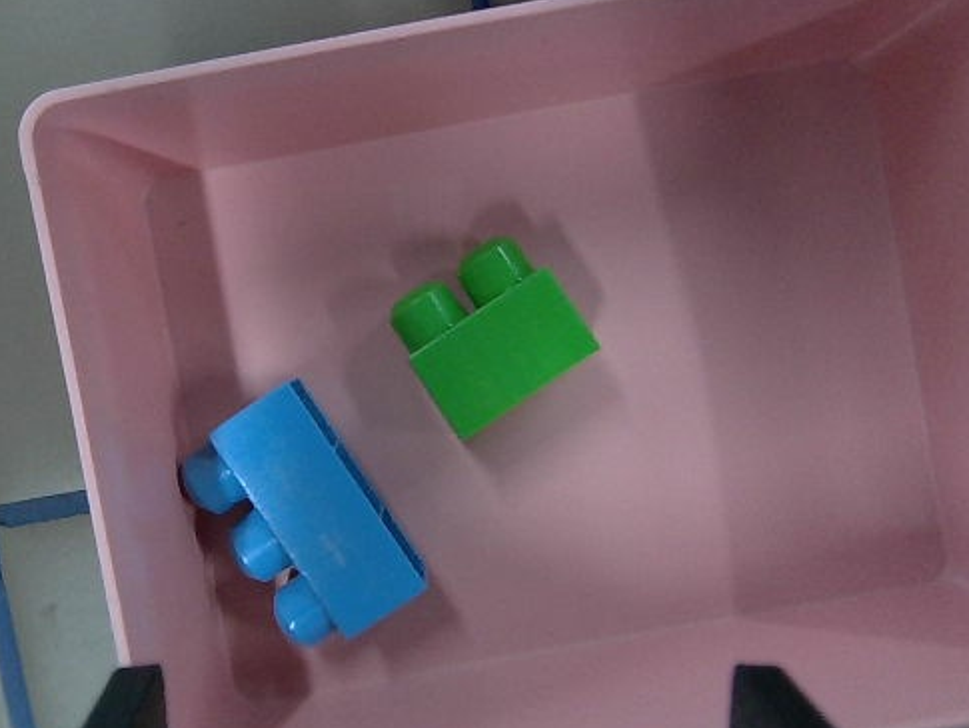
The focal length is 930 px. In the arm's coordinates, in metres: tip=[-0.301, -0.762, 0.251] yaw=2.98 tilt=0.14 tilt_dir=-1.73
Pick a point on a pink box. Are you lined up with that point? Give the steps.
Pink box: at (758, 161)
Spot straight below the gripper: (418, 492)
Gap right in the picture: about 0.147 m
Gap up in the picture: about 0.137 m
Picture right, in the arm's axes = (cos(yaw), sin(yaw)) = (cos(2.98), sin(2.98)) = (-0.987, 0.161)
Picture up, in the arm's axes = (-sin(yaw), cos(yaw)) = (-0.161, -0.987)
Move = gap right * picture right + gap up * picture up = 0.147 * (-0.987, 0.161) + 0.137 * (-0.161, -0.987) = (-0.167, -0.112) m
New position = tip + move = (-0.301, -0.762) + (-0.167, -0.112) = (-0.468, -0.874) m
Length of the move = sqrt((-0.167)^2 + (-0.112)^2) = 0.201 m
Lined up (within 0.02 m)? 0.201 >= 0.02, so no
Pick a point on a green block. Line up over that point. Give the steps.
Green block: at (482, 361)
Spot straight below the gripper: (418, 492)
Gap right in the picture: about 0.025 m
Gap up in the picture: about 0.056 m
Picture right, in the arm's axes = (cos(yaw), sin(yaw)) = (cos(2.98), sin(2.98)) = (-0.987, 0.161)
Picture up, in the arm's axes = (-sin(yaw), cos(yaw)) = (-0.161, -0.987)
Move = gap right * picture right + gap up * picture up = 0.025 * (-0.987, 0.161) + 0.056 * (-0.161, -0.987) = (-0.034, -0.051) m
New position = tip + move = (-0.301, -0.762) + (-0.034, -0.051) = (-0.335, -0.813) m
Length of the move = sqrt((-0.034)^2 + (-0.051)^2) = 0.061 m
Already lined up (within 0.02 m)? 0.061 >= 0.02, so no
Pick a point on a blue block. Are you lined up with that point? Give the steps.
Blue block: at (318, 521)
Spot straight below the gripper: (418, 492)
Gap right in the picture: about -0.040 m
Gap up in the picture: about -0.005 m
Picture right, in the arm's axes = (cos(yaw), sin(yaw)) = (cos(2.98), sin(2.98)) = (-0.987, 0.161)
Picture up, in the arm's axes = (-sin(yaw), cos(yaw)) = (-0.161, -0.987)
Move = gap right * picture right + gap up * picture up = -0.040 * (-0.987, 0.161) + (-0.005) * (-0.161, -0.987) = (0.040, -0.002) m
New position = tip + move = (-0.301, -0.762) + (0.040, -0.002) = (-0.261, -0.764) m
Length of the move = sqrt(0.040^2 + (-0.002)^2) = 0.040 m
Lined up (within 0.02 m)? 0.040 >= 0.02, so no
